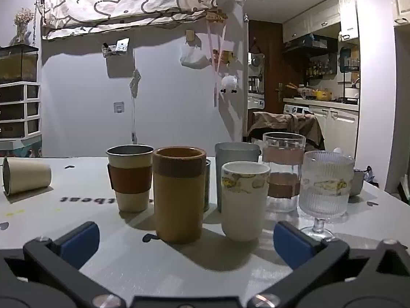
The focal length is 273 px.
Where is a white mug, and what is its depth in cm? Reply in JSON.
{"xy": [243, 199], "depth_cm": 32.8}
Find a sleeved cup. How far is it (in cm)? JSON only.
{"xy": [130, 182], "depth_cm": 42.8}
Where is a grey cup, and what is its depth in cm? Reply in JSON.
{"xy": [236, 154], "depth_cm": 41.2}
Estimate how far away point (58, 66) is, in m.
1.296
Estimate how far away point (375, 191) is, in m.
0.509
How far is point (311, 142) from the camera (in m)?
1.399
